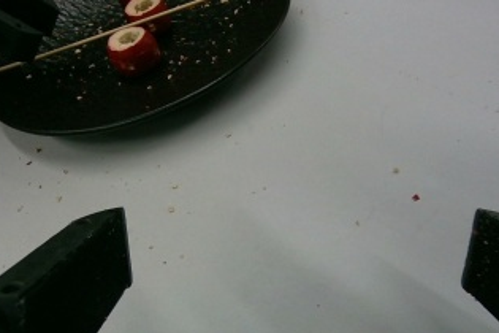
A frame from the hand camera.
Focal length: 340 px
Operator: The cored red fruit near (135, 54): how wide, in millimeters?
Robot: About 28 mm
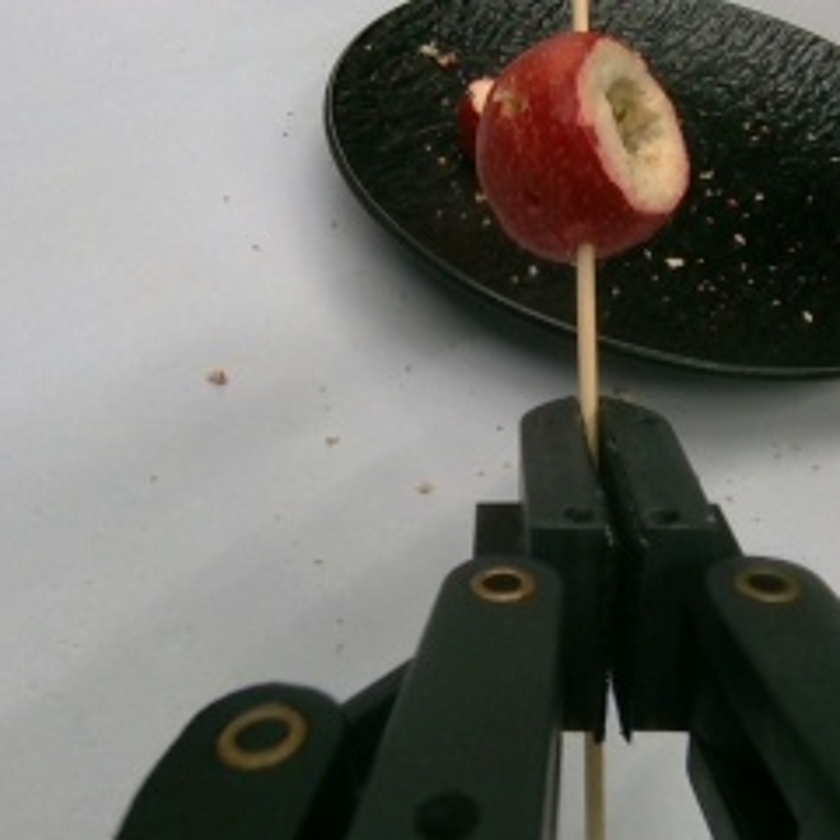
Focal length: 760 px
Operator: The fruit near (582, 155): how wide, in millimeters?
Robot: About 24 mm
